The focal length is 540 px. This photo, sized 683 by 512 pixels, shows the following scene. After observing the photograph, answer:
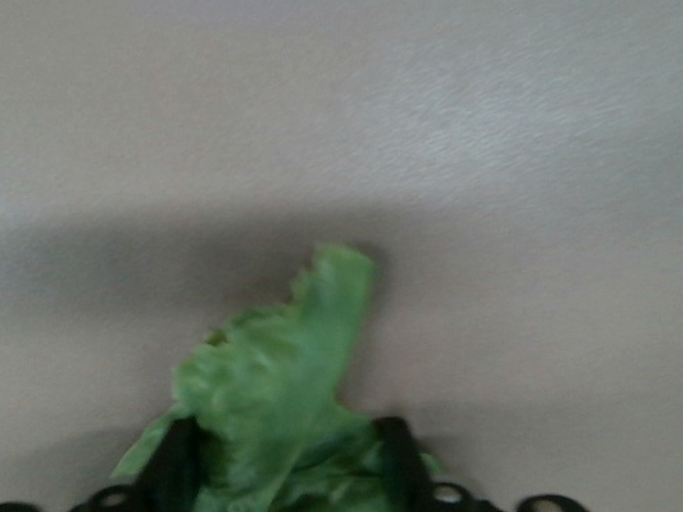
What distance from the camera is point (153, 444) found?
0.451ft

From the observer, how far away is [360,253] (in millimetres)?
132

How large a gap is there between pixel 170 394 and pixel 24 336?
44 millimetres

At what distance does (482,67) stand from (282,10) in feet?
0.18

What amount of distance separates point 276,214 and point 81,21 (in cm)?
7.3

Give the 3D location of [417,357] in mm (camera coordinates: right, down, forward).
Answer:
(20, 27, 146)

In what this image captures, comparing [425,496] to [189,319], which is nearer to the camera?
[425,496]

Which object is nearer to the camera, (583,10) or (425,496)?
(425,496)

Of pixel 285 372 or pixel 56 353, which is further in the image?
pixel 56 353

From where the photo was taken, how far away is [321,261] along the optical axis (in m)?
0.13

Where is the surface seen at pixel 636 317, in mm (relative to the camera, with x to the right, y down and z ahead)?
(78, 16, 144)

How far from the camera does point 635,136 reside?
5.47 inches

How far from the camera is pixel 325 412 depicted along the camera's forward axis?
13.7 centimetres

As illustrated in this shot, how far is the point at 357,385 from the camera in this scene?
148mm

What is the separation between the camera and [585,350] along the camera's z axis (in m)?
0.14

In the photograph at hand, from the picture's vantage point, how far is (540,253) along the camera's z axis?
0.468ft

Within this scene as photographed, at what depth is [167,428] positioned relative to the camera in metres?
0.14

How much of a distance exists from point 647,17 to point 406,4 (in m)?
0.06

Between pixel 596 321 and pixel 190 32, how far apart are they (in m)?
0.13

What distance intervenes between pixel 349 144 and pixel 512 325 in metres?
0.07

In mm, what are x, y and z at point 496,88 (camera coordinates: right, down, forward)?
(40, -43, 138)
